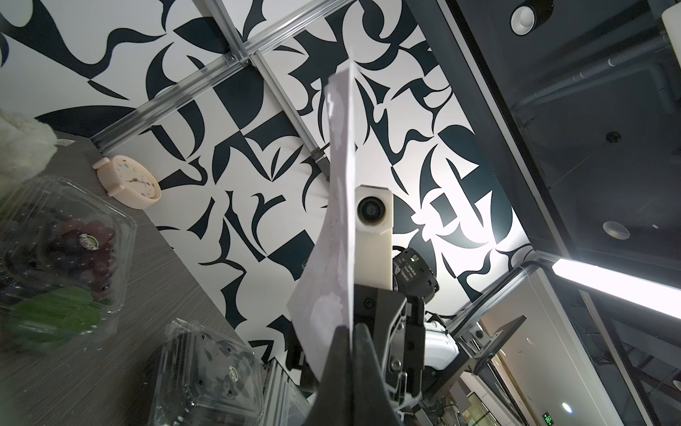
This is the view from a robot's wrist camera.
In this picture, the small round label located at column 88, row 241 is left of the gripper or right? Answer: left
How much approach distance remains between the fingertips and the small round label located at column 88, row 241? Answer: around 20.3 cm
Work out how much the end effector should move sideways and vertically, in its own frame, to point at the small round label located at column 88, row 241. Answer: left by 34.8 cm, then down by 9.8 cm
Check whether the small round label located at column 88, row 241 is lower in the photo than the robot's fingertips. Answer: no
